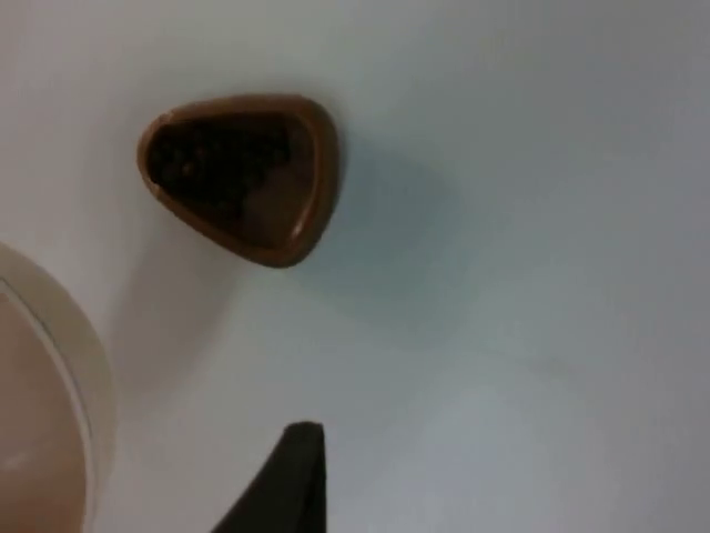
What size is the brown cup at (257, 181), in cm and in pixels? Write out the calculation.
Physical size ≈ 9.0 cm
Edges: (144, 181), (337, 181)
Size in pixels = 337 - 144 = 193 px
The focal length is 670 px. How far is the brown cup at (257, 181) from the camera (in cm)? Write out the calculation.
Depth = focal length · physical size / size in pixels = 670 · 9.0 / 193 = 31.2 cm
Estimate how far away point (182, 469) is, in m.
0.343
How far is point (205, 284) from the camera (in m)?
0.335
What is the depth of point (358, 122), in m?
0.316
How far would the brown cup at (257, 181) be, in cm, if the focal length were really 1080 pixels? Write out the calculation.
Depth = focal length · physical size / size in pixels = 1080 · 9.0 / 193 = 50.4 cm
